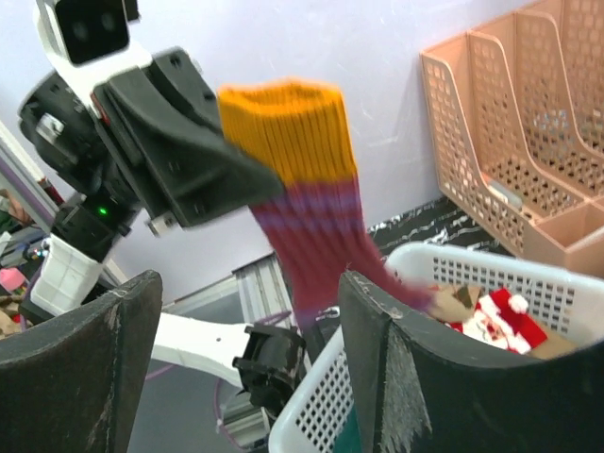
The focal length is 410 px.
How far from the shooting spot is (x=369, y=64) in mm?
666

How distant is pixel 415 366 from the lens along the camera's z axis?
7.5cm

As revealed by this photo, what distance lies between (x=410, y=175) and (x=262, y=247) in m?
0.32

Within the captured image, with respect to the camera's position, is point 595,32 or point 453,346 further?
point 595,32

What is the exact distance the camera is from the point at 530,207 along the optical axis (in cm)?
70.9

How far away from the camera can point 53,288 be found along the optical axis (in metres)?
0.44

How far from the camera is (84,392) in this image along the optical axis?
8.1cm

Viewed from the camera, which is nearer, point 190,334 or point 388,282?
point 388,282

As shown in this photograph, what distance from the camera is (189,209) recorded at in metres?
0.24

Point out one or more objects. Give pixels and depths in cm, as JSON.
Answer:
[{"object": "white basket", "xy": [529, 274], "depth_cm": 50.1}]

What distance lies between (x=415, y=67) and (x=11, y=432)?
0.73 meters

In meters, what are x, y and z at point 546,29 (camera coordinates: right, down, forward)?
(0.359, -0.290, 0.630)

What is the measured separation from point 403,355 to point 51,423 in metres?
0.07

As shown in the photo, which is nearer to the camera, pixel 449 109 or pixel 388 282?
pixel 388 282

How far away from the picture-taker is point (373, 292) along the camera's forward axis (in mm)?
117

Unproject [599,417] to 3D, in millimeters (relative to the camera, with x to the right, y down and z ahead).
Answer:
(28, 18, 40)

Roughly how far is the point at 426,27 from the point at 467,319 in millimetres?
448

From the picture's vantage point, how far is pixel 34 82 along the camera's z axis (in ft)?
1.80
